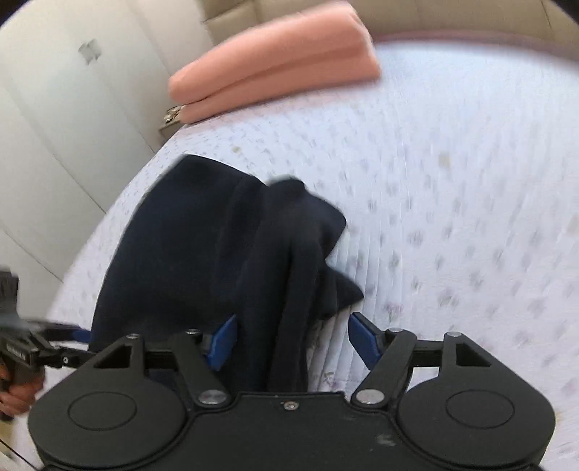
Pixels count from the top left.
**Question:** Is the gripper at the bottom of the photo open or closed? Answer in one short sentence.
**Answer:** The gripper is open.

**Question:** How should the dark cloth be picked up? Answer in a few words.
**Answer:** Pinch a raised fold and lift gently.

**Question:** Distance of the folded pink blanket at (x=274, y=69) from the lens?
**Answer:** Approx. 22.5 inches.

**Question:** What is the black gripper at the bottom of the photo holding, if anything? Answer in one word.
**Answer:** Nothing

